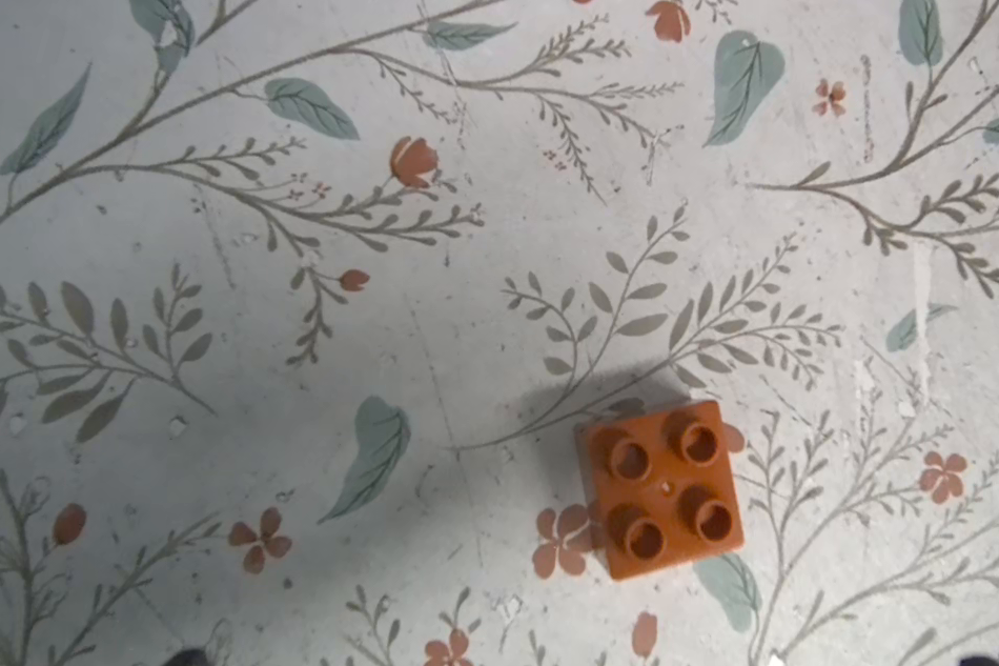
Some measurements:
What depth would a depth sensor at the camera report for the lego seen at (656, 461)? Measure in millimeters. Number only. -> 157
Quick check: width of the lego seen at (656, 461)? Measure in millimeters. Number only. -> 31
